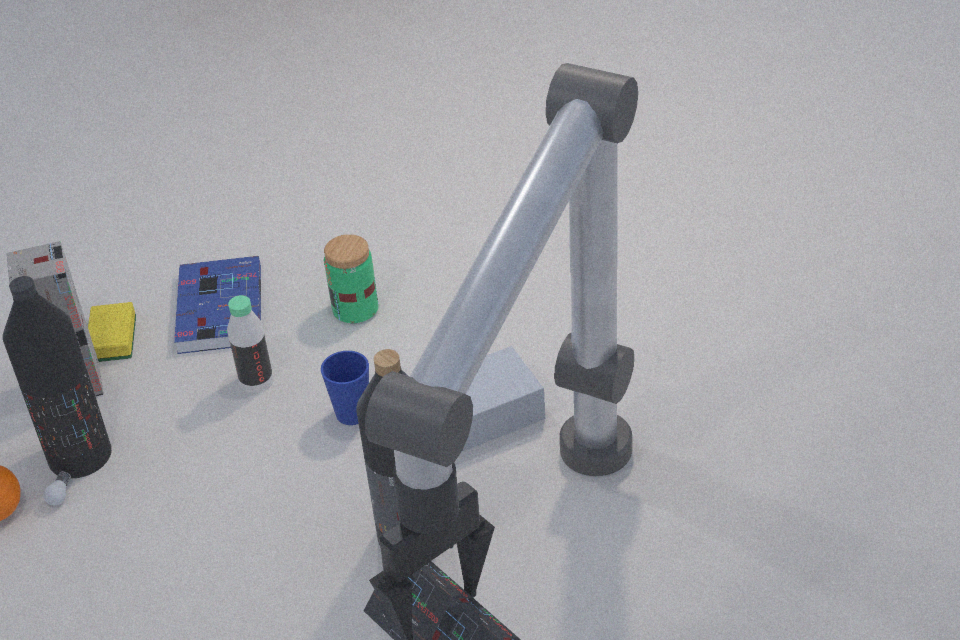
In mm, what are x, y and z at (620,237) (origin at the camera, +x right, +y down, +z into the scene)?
(219, -129, 2417)

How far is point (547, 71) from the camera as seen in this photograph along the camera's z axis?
2780mm

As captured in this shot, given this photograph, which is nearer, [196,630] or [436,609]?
[436,609]

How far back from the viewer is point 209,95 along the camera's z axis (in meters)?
2.791

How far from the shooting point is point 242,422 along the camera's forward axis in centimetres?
216.6

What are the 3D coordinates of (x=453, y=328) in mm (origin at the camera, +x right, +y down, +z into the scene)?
(-26, 8, 1530)

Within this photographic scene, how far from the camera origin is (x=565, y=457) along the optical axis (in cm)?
205.5

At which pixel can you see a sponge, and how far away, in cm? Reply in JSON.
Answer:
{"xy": [112, 330], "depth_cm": 228.4}

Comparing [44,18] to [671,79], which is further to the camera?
[44,18]

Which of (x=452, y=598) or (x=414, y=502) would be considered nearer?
(x=414, y=502)

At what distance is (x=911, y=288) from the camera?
7.501 ft

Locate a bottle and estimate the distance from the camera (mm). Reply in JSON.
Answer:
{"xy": [55, 383], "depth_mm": 1992}

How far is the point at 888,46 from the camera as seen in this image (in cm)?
277.0

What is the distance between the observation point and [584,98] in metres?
1.683

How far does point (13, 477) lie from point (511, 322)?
733mm

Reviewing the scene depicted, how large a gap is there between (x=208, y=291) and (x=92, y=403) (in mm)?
339

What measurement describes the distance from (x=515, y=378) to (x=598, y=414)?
0.528 feet

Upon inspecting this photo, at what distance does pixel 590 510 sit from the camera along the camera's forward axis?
78.99 inches

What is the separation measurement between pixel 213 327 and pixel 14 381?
0.297 metres
